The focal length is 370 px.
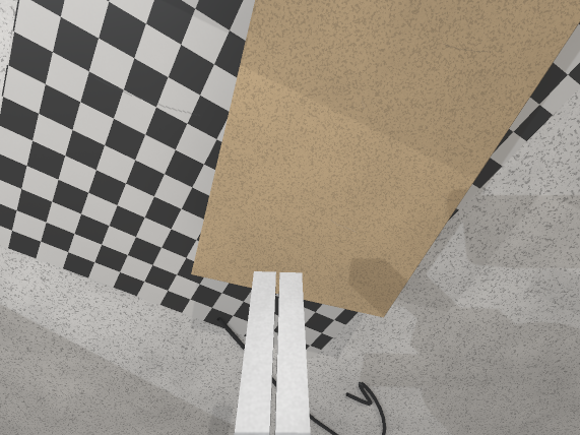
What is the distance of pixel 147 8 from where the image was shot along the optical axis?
149 millimetres

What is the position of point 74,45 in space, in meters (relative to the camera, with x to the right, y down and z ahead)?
(-0.091, -0.072, 0.155)

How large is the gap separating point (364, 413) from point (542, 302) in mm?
166

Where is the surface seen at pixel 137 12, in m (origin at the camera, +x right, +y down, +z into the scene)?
(-0.062, -0.083, 0.149)

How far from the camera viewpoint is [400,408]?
30.8 centimetres

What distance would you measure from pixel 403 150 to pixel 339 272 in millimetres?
67

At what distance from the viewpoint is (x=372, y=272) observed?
18.1cm

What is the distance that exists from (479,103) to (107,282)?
22.0cm

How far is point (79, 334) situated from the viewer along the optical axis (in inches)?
9.96

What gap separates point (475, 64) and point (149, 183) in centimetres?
15.5

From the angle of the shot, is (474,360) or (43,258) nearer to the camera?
(43,258)

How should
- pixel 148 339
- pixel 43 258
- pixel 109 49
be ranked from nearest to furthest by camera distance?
1. pixel 109 49
2. pixel 43 258
3. pixel 148 339

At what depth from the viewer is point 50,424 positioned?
1.028ft

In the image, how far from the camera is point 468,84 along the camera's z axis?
13.3 cm

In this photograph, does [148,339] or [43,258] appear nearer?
[43,258]

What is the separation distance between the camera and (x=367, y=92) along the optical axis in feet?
0.441

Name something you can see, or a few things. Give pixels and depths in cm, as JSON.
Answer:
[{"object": "box", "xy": [372, 122], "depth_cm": 14.0}]

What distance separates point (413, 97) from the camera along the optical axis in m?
0.135
